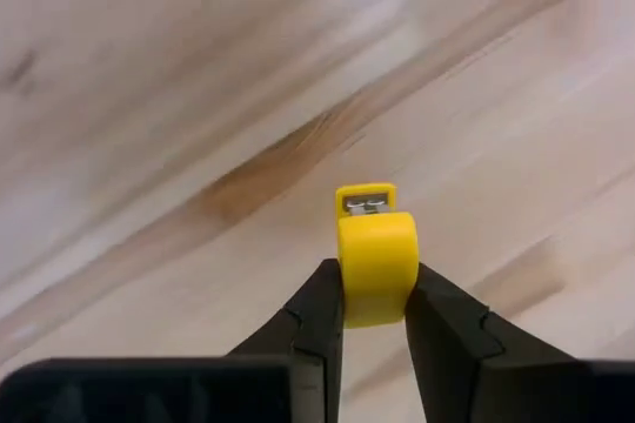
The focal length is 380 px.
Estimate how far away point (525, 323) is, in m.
0.18
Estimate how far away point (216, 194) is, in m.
0.12
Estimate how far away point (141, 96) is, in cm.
10.5
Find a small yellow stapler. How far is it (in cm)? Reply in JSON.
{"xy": [375, 261], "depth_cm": 8.4}
